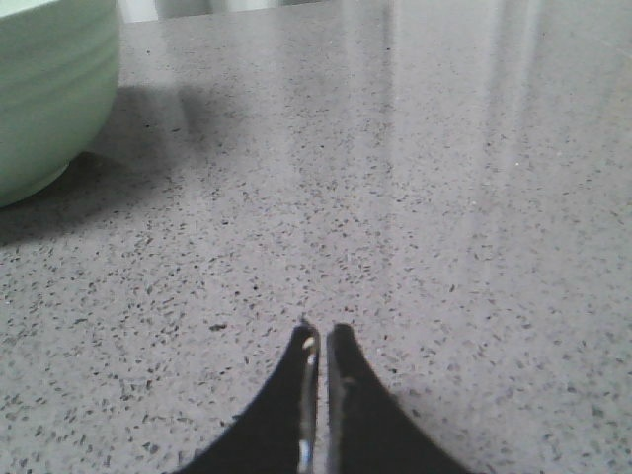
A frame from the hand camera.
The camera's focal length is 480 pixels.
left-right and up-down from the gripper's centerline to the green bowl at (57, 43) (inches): left by 4; up by 3
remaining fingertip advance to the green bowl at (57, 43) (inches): 5
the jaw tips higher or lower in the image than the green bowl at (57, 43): lower
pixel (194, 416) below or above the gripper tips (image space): below
